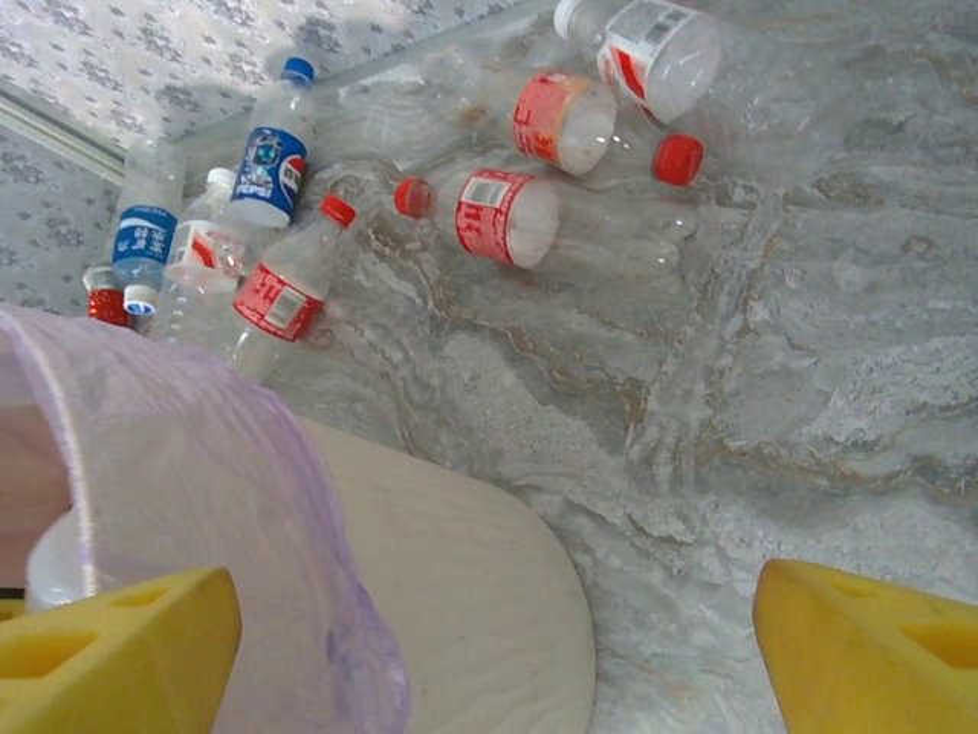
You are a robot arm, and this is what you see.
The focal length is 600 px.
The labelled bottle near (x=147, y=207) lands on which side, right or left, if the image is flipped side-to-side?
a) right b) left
a
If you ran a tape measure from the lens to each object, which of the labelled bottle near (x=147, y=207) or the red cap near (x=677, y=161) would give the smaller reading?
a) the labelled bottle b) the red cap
b
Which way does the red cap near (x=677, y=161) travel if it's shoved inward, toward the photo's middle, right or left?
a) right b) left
b
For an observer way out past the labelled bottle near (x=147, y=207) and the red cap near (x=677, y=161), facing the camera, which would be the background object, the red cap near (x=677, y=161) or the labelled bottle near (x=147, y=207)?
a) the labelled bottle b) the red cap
b
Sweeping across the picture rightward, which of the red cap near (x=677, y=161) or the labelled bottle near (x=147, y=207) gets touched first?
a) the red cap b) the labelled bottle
b
